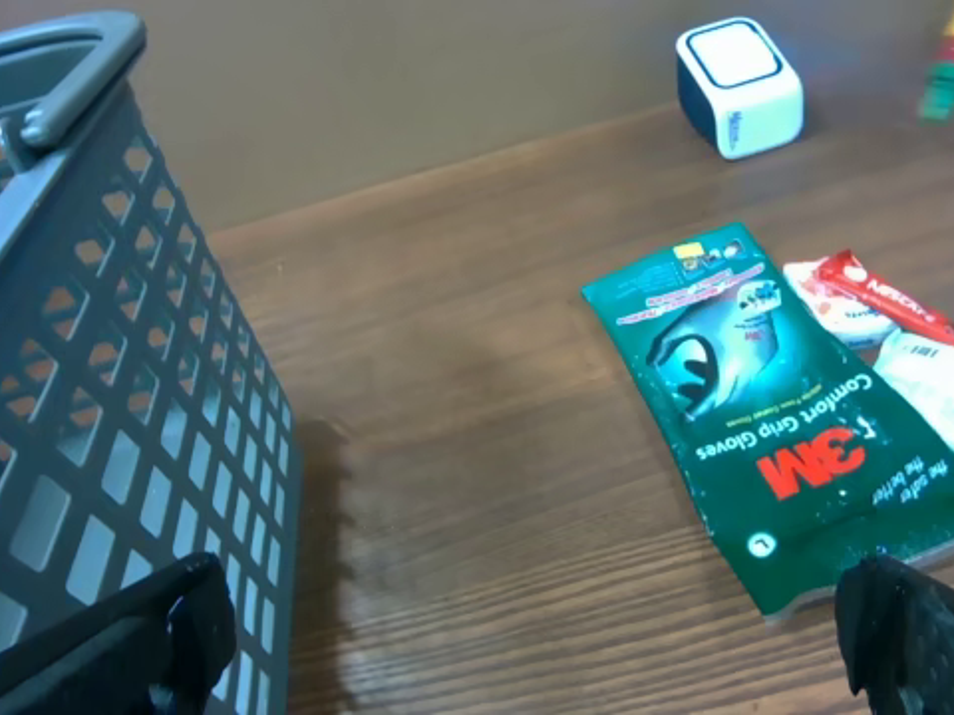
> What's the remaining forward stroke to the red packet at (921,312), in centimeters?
32.3 cm.
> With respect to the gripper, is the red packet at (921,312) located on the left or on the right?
Right.
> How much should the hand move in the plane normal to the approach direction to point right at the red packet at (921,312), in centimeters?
Right: 24.9 cm, then down: 8.6 cm.
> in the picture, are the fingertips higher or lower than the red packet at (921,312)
Lower.
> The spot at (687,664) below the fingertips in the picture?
Yes.
